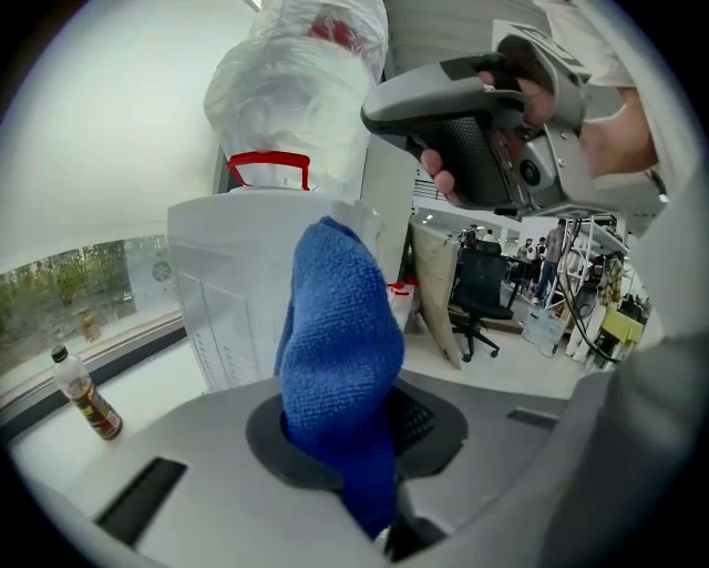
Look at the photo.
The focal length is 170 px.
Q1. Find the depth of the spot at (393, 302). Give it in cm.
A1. Around 112.1 centimeters.

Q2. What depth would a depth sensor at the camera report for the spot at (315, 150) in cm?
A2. Around 16.2 centimeters.

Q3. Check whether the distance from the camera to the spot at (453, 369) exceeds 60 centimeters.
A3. Yes.

